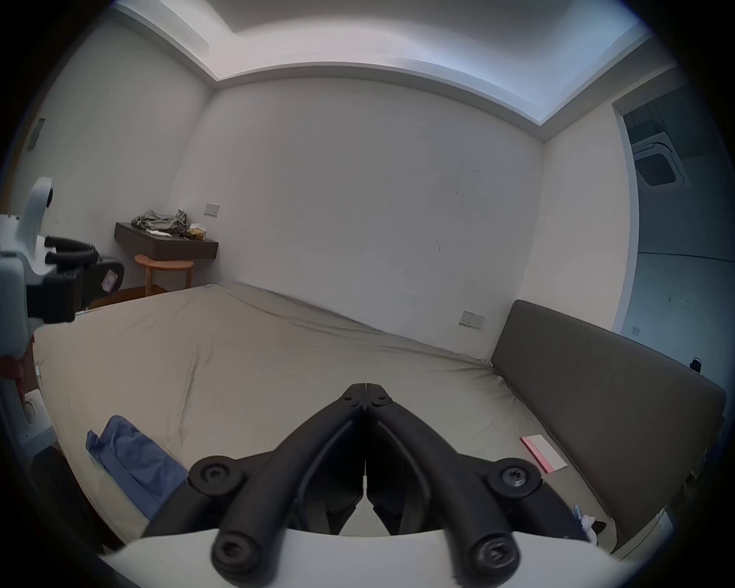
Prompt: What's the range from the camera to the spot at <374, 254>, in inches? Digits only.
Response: 54.7

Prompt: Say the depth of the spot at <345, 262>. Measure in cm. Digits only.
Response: 141.3

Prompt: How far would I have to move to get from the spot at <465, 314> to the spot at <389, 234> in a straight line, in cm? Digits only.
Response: 74.2

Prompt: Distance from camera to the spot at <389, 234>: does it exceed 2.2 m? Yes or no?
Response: No.

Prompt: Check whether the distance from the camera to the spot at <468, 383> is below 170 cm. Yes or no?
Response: Yes.

